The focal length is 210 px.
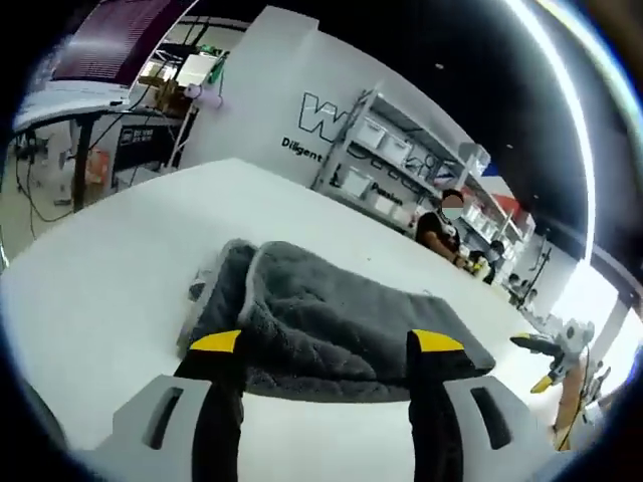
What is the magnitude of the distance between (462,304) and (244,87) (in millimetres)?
2745

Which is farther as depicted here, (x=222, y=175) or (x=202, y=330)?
(x=222, y=175)

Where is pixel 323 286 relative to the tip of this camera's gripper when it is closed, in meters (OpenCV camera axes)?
(0.000, -0.004, 0.087)

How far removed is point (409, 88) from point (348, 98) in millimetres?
953

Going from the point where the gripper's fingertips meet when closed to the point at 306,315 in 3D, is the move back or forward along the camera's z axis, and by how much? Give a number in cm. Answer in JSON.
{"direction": "forward", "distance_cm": 3.5}

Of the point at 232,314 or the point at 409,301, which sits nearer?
the point at 232,314

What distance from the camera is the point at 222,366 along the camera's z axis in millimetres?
68

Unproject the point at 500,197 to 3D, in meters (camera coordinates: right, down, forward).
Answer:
(3.772, -0.931, 3.364)

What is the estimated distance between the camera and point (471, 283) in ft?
3.171

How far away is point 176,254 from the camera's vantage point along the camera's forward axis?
0.188 meters

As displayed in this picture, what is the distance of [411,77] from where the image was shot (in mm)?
2134

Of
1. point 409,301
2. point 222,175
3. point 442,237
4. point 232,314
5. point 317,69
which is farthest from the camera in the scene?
point 317,69

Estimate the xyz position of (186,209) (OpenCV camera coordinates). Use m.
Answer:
(-0.214, -0.048, 0.275)

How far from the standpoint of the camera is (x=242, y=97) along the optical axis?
1.937 meters

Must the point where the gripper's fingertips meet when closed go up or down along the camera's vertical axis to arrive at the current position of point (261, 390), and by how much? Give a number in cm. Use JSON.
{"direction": "down", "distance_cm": 5.2}

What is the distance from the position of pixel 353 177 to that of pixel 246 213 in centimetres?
200.2

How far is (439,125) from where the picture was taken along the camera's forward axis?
252.0 cm

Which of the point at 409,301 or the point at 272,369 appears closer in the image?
the point at 272,369

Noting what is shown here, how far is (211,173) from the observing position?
497 mm

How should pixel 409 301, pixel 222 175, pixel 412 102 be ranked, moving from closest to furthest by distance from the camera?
pixel 409 301
pixel 222 175
pixel 412 102

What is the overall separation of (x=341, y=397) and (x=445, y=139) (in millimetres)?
3517

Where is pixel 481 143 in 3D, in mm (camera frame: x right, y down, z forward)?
(2678, -1671, 2637)

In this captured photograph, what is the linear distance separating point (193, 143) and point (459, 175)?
3688 millimetres

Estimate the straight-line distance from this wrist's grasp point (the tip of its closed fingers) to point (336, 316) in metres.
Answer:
0.044

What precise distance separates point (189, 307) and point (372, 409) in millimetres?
177

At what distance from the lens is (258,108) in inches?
81.50

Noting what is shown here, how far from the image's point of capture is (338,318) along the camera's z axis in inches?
6.45
